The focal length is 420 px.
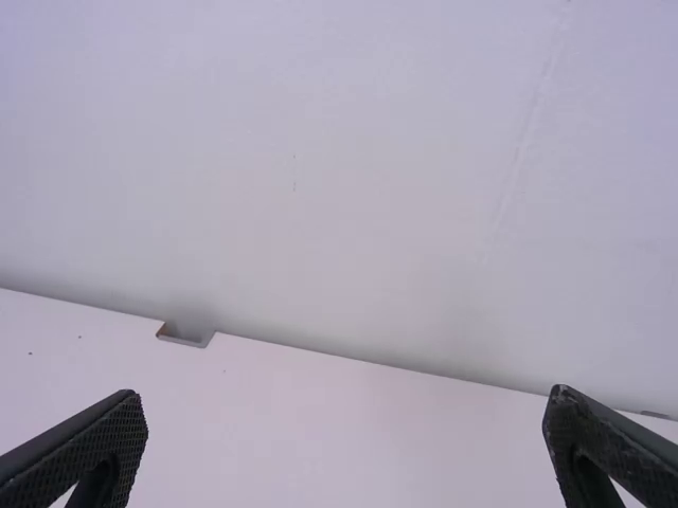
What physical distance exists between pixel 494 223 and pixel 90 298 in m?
0.517

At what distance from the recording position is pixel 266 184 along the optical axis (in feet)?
1.429

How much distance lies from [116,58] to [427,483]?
0.499 m

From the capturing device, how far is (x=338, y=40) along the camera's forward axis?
0.359 m

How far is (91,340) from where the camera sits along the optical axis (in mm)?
482

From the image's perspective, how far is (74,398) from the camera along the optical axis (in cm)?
41.1

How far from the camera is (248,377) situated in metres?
0.465

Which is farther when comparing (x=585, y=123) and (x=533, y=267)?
(x=533, y=267)

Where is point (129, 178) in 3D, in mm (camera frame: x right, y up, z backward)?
(-233, 89, -457)

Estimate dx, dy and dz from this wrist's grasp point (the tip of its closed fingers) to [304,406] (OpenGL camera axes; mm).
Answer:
(-39, -122, -345)

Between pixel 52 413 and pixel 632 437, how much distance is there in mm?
476

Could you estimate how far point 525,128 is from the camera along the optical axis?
37.2 centimetres

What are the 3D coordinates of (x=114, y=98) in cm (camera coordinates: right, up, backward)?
(-22.8, 16.2, -41.6)

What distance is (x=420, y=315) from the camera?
1.597 feet

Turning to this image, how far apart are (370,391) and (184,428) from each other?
0.649 ft

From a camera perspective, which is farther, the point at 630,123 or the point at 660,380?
the point at 660,380

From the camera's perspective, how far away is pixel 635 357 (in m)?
0.471

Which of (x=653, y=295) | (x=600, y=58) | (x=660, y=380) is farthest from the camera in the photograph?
(x=660, y=380)

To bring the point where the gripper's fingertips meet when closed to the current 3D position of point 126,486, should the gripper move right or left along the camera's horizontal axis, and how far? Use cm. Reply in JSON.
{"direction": "left", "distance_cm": 4.6}

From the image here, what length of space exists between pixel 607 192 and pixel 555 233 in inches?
2.29

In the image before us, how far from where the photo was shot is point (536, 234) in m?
0.418

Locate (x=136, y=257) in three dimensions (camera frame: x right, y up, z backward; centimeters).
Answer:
(-25.1, 0.2, -50.9)

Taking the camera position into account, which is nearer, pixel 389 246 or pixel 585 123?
pixel 585 123

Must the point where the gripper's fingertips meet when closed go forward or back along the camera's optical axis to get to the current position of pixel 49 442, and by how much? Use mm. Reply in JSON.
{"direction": "back", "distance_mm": 27}

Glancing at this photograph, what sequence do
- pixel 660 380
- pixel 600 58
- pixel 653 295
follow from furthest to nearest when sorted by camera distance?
pixel 660 380, pixel 653 295, pixel 600 58

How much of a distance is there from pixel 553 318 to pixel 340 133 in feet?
1.013

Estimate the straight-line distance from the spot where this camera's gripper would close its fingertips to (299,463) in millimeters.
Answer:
331
